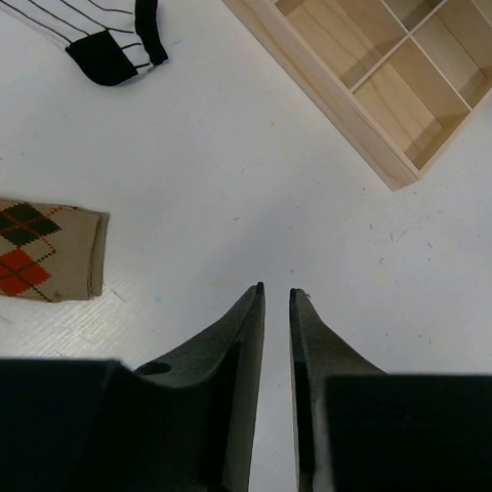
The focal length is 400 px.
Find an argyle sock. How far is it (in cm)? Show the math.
Location: (30, 246)
Opposite edges: (28, 299), (38, 203)
Size in the image = √((38 − 28)² + (299 − 203)²) = 97 px
Physical size ≈ 7.7 cm
Depth = focal length × physical size ÷ size in the image = 400 × 7.7 ÷ 97 = 31.8 cm
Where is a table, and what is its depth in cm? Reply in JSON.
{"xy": [274, 165], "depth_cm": 40.8}
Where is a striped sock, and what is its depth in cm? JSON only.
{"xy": [110, 35], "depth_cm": 35.2}
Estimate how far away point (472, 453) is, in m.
0.030
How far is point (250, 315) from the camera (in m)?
0.112
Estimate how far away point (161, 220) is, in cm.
36.5
